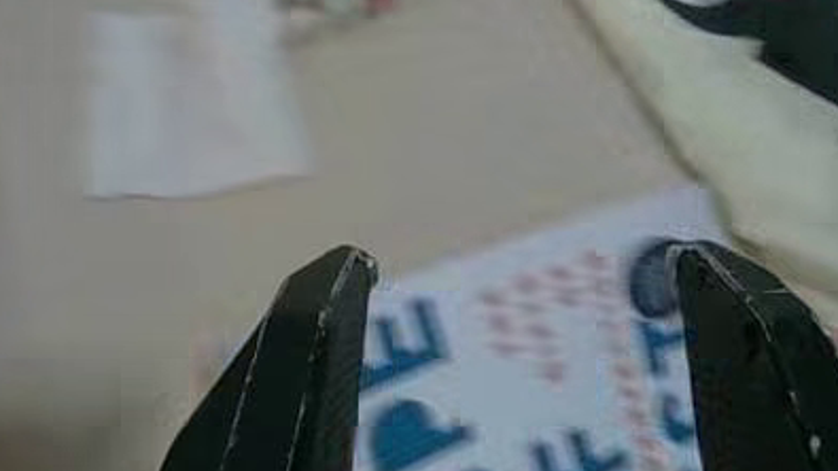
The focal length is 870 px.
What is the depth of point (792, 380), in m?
0.080
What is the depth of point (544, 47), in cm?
47.3
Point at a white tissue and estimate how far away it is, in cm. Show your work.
Location: (194, 115)
Edge pixels: (90, 113), (288, 72)
Apparent size = sqrt((288 - 90)^2 + (113 - 72)^2) = 202 px
Real size ≈ 8.7 cm
Depth = focal length * real size / apparent size = 870 * 8.7 / 202 = 37.5 cm
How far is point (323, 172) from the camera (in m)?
0.392
